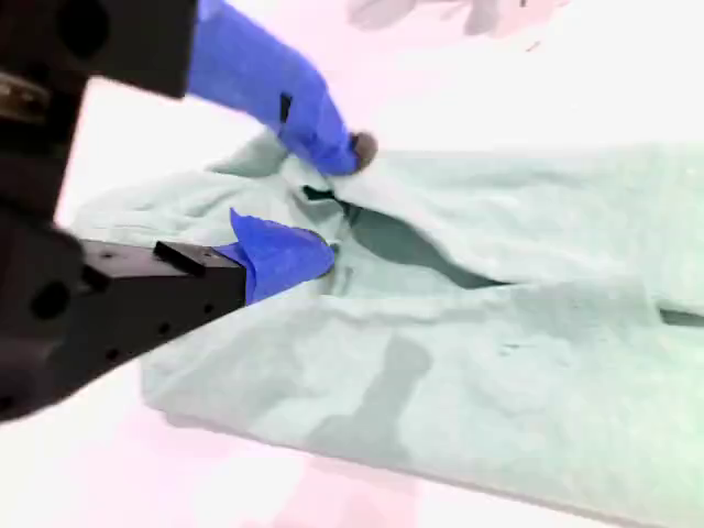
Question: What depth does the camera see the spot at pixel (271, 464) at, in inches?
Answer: 7.8in

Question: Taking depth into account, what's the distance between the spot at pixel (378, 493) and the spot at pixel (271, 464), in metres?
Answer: 0.052m

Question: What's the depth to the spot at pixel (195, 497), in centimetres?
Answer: 21.1cm

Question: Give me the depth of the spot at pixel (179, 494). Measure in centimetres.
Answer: 21.6cm

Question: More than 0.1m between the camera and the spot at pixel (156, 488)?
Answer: yes

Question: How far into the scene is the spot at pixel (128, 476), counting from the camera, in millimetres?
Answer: 233mm

